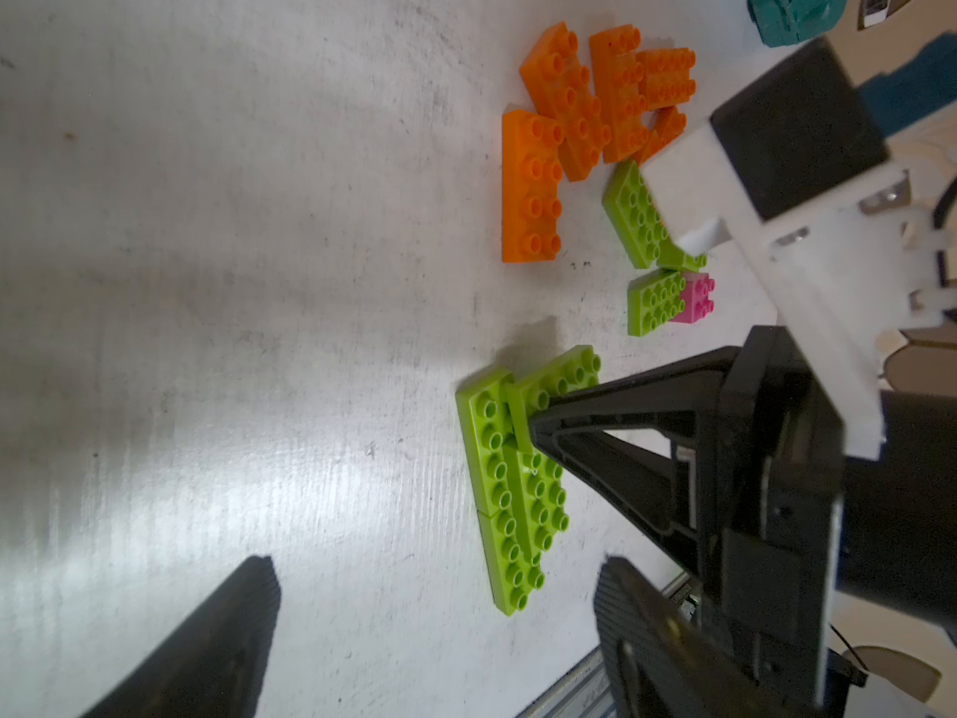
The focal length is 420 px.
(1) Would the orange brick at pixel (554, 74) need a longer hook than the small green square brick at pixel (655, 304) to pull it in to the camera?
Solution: no
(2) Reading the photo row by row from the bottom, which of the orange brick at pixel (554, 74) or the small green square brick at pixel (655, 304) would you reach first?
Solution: the small green square brick
